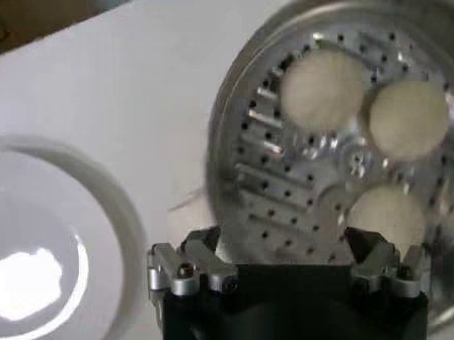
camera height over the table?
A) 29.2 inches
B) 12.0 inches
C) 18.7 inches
C) 18.7 inches
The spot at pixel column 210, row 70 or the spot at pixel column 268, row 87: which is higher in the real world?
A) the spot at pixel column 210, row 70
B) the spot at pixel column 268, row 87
B) the spot at pixel column 268, row 87
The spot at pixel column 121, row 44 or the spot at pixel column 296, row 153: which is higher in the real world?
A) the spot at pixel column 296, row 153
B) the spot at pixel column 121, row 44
A) the spot at pixel column 296, row 153
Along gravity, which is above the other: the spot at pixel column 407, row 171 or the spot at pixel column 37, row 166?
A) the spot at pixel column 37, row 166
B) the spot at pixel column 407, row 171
B) the spot at pixel column 407, row 171
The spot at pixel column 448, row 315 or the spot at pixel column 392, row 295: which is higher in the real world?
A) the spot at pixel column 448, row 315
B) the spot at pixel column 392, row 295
B) the spot at pixel column 392, row 295
